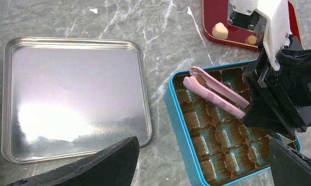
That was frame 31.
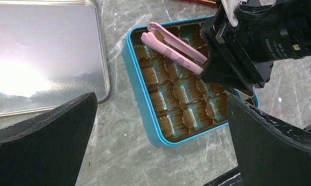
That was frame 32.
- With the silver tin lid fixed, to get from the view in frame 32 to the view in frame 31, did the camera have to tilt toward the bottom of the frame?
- No.
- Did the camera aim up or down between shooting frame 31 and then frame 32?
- Down.
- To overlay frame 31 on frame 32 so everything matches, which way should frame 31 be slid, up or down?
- Up.
